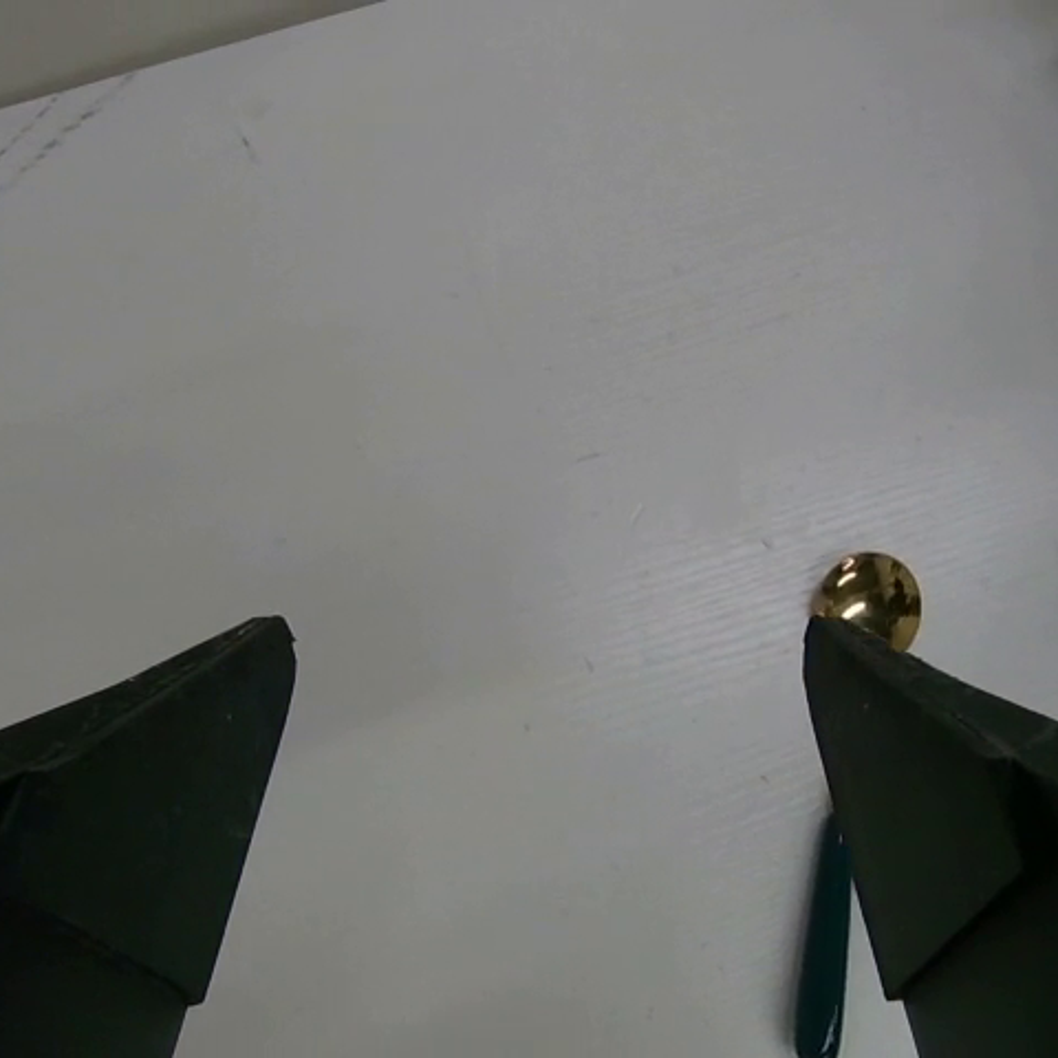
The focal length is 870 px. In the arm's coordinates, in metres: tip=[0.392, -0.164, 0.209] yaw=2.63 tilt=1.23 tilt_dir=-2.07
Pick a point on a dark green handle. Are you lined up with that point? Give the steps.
Dark green handle: pixel (829, 909)
Spot straight below the gripper: (571, 751)
Offset right in the picture ≈ 0.093 m
Offset up in the picture ≈ -0.057 m
Picture right, in the arm's axes = (cos(yaw), sin(yaw)) = (cos(2.63), sin(2.63)) = (-0.872, 0.490)
Picture up, in the arm's axes = (-sin(yaw), cos(yaw)) = (-0.490, -0.872)
Move = offset right × picture right + offset up × picture up = 0.093 × (-0.872, 0.490) + (-0.057) × (-0.490, -0.872) = (-0.053, 0.095) m
Goal = tip + move = (0.392, -0.164) + (-0.053, 0.095) = (0.339, -0.069) m
Distance to move = √((-0.053)² + 0.095²) = 0.109 m
Lined up (within 0.02 m)? 0.109 ≥ 0.02, so no
